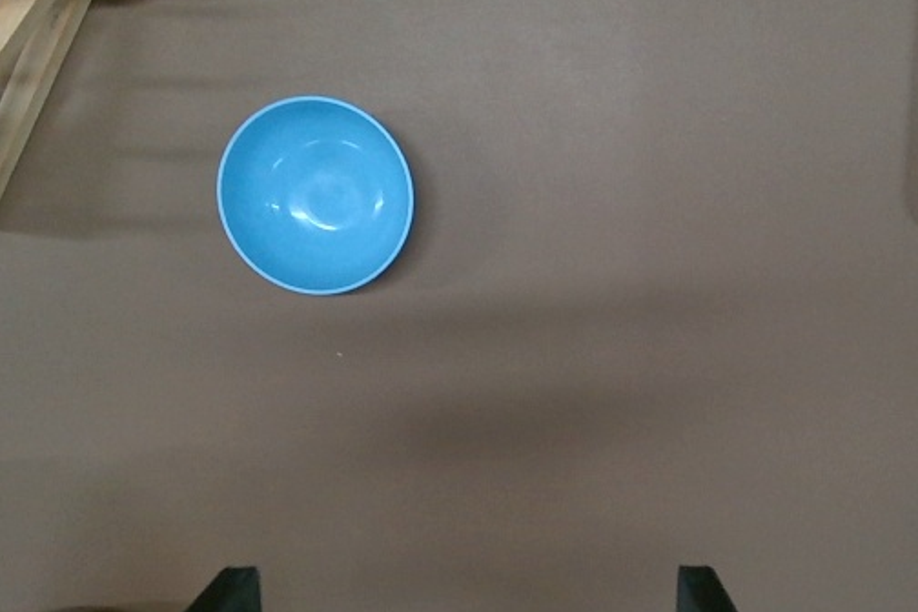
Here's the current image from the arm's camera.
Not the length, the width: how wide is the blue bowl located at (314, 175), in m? About 0.13 meters
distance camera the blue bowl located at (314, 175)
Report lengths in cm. About 51 centimeters
